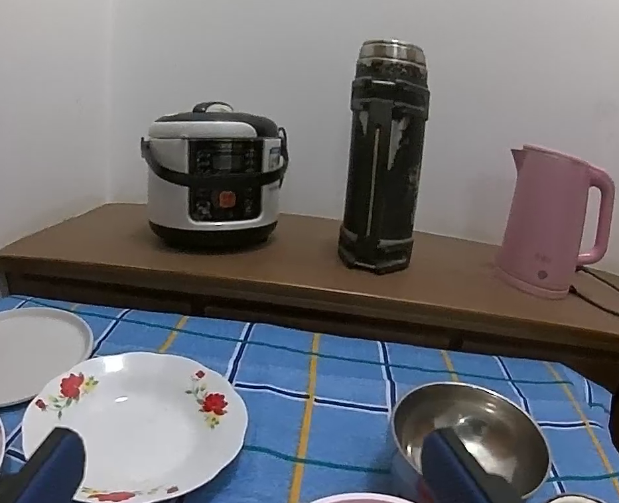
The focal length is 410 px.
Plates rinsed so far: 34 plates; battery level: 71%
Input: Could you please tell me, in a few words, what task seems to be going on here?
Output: Handling or arranging dishes
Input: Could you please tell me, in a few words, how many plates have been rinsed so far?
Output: 34 plates
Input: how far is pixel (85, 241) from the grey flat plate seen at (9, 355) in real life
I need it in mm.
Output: They're about 285 mm apart.
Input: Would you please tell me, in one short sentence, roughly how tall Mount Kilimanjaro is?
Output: Mount Kilimanjaro is about 5,895 metres tall.
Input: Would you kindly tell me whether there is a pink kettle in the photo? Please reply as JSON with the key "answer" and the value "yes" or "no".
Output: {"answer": "yes"}
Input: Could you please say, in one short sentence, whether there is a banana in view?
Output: No, there is no banana in view.
